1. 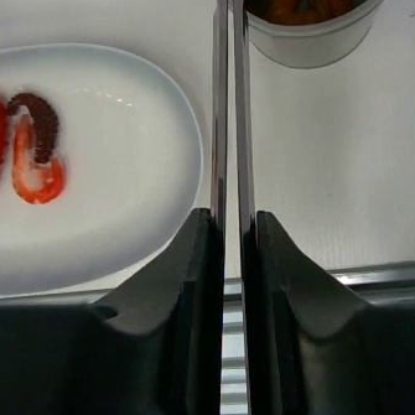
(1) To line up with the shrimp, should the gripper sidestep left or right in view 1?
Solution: Left
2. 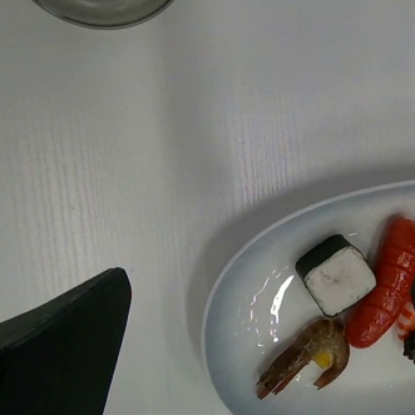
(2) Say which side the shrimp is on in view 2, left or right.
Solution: Right
